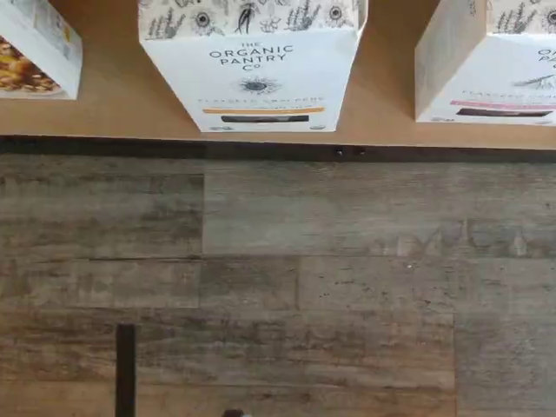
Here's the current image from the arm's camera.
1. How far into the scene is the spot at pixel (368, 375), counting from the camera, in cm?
Around 50.5 centimetres.
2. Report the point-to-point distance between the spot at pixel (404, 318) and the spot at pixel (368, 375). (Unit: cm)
Around 6.5 centimetres.
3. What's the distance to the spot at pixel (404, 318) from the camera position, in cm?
Around 51.0 centimetres.
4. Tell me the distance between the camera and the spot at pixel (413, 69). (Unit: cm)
Around 46.6 centimetres.
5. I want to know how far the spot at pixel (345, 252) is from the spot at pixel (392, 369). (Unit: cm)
Around 12.0 centimetres.
